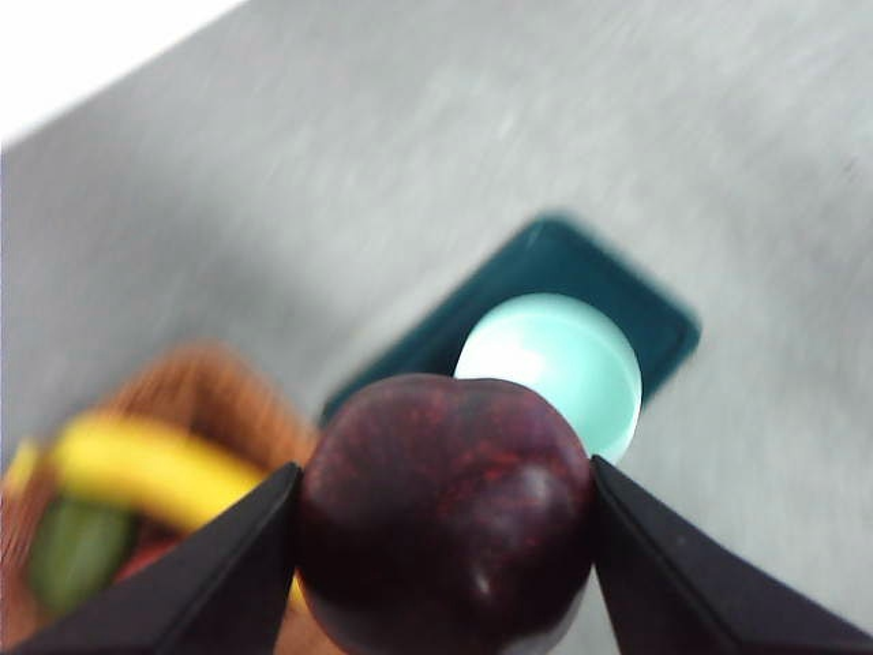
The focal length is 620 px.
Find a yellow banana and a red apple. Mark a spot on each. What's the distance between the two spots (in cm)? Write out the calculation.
Yellow banana: at (143, 464), depth ≈ 35.6 cm
Red apple: at (446, 497), depth ≈ 9.6 cm
Gap in the image plane ≈ 18.1 cm
Depth gap = 35.6 - 9.6 = 26.0 cm
Distance = √(gap in the image plane² + depth gap²) = √(18.1² + 26.0²) = 31.7 cm
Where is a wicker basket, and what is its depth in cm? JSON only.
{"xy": [198, 388], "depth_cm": 40.1}
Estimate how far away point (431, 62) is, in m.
0.576
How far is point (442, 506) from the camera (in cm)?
9.6
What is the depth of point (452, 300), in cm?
48.2
